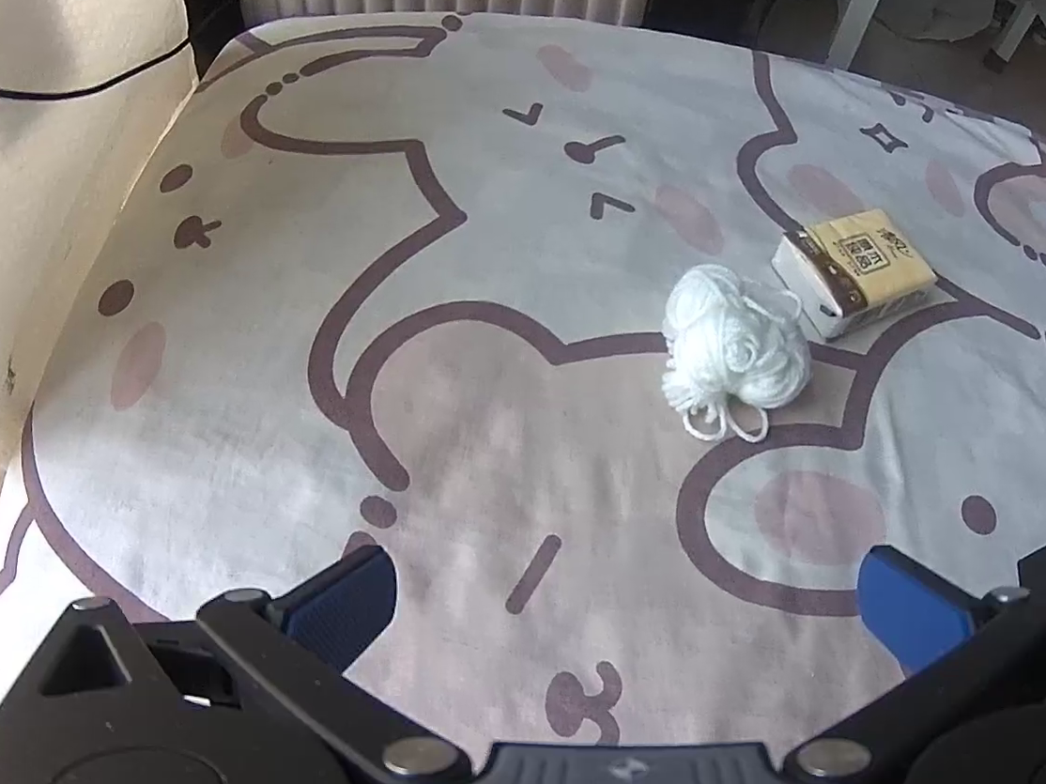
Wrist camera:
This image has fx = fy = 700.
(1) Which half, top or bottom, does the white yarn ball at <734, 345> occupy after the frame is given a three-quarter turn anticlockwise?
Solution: Bottom.
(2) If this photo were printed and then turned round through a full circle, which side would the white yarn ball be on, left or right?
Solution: Right.
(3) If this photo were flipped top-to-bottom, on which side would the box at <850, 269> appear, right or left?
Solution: Right.
